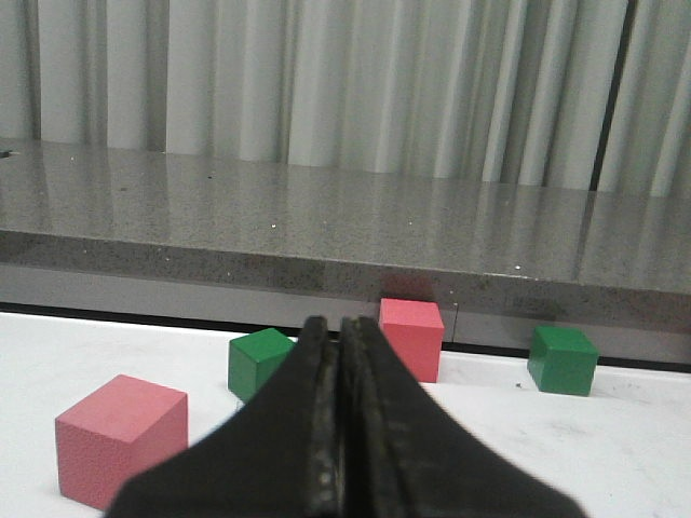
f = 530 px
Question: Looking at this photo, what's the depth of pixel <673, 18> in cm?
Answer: ~107.1 cm

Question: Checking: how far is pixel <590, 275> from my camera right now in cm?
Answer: ~58.6 cm

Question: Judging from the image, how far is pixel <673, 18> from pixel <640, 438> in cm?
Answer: ~95.3 cm

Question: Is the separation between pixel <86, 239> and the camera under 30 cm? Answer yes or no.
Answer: No

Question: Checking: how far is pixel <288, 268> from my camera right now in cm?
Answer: ~57.2 cm

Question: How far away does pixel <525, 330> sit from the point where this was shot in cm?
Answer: ~58.2 cm

